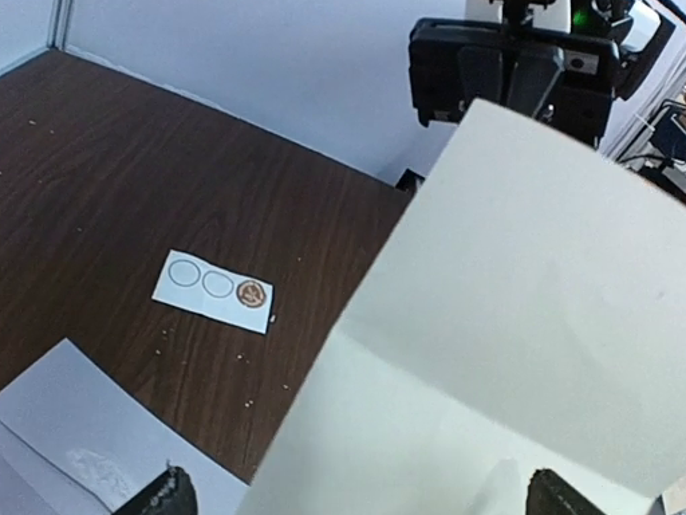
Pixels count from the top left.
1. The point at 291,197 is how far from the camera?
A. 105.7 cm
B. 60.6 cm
B
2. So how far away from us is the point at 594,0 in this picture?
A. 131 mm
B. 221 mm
B
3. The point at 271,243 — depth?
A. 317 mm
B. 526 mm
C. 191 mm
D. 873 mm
B
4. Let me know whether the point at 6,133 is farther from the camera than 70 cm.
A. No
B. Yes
A
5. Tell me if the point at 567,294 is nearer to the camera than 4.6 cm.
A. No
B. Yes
A
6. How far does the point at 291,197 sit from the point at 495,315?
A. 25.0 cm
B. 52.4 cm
B
